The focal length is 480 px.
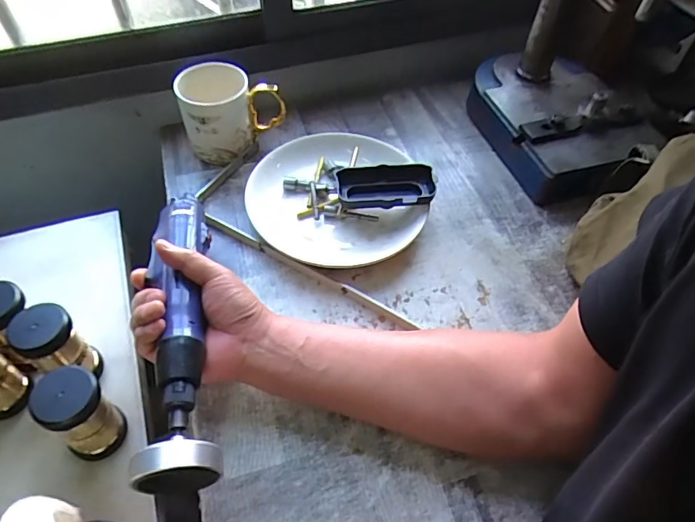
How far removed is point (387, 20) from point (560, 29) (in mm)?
230

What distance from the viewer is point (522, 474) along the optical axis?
40.0 cm

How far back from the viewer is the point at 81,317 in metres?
0.480

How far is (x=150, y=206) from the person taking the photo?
738mm

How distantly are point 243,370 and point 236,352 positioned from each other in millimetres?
16

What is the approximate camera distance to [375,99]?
69.6cm

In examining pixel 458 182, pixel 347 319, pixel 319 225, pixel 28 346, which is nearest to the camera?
pixel 28 346

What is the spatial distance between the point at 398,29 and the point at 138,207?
0.478 metres

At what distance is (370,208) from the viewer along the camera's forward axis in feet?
1.761

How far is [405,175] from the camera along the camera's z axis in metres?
0.553

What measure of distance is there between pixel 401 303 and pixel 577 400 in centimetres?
19.5

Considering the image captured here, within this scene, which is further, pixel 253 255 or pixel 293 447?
pixel 253 255

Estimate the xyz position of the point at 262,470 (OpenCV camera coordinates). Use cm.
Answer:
(-7.0, 17.3, 39.4)

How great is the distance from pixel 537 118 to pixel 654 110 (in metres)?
0.149

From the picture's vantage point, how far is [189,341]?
1.238ft

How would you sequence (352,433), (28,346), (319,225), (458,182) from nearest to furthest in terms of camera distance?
(28,346), (352,433), (319,225), (458,182)

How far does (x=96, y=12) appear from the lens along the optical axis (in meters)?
0.568

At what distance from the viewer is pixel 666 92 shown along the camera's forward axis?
66.3 cm

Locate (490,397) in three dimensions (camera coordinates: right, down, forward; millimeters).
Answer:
(109, 104, 372)

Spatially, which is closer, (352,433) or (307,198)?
(352,433)

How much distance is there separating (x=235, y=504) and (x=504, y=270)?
349 millimetres

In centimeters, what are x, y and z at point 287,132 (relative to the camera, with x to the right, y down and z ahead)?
(-8.1, -17.3, 64.5)

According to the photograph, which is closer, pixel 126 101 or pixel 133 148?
pixel 126 101
